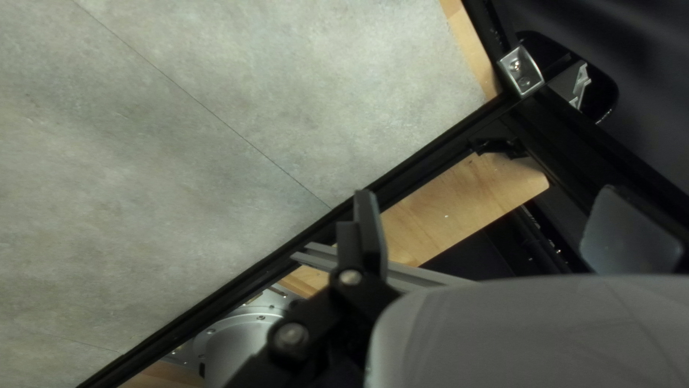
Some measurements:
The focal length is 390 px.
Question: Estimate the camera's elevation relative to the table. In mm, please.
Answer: 246 millimetres.

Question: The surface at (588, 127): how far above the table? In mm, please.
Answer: 69 millimetres.

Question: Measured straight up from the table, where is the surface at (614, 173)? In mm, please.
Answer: 107 millimetres.

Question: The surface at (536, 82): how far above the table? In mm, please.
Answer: 16 millimetres.

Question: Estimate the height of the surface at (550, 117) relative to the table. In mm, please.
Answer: 45 millimetres.

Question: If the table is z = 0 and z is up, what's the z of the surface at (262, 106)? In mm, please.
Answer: 0 millimetres.

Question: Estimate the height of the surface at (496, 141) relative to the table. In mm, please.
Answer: 30 millimetres.

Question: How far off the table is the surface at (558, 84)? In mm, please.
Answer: 24 millimetres.

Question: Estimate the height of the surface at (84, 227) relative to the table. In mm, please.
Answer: 0 millimetres.

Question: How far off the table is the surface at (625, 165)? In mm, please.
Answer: 106 millimetres.

